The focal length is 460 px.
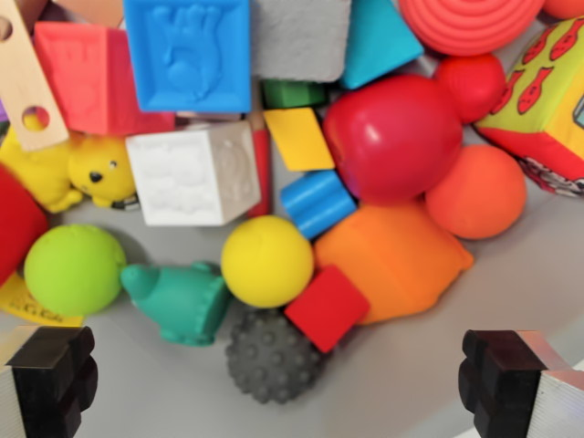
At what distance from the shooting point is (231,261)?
0.970ft

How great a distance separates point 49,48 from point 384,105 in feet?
0.61

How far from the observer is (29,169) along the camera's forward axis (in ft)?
0.95

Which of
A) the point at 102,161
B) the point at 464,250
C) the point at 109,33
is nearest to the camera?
the point at 109,33

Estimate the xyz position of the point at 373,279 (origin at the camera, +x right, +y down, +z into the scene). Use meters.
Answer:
(0.050, 0.038, 0.304)

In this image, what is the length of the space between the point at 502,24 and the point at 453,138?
0.204ft

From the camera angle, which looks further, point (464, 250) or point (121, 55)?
point (464, 250)

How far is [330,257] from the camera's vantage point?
1.031 ft

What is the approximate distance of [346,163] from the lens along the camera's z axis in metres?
0.27

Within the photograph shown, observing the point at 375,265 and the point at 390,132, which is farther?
the point at 375,265

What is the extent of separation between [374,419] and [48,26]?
287 millimetres

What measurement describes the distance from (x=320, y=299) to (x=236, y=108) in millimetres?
143

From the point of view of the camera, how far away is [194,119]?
0.30 metres

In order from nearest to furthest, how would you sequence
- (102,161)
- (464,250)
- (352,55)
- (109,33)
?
(109,33) → (352,55) → (102,161) → (464,250)

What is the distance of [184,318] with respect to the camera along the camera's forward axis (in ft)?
0.99

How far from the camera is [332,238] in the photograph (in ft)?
1.01

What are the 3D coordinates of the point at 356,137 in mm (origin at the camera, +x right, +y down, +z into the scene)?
(33, -47, 258)

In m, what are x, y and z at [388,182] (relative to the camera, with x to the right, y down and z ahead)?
(0.052, -0.023, 0.267)

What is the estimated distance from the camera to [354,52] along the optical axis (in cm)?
26.2

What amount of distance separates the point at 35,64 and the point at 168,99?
0.269ft

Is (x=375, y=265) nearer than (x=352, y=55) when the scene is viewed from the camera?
No

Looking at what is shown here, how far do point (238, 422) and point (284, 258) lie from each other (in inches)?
5.12

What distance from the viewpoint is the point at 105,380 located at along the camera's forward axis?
1.022 feet
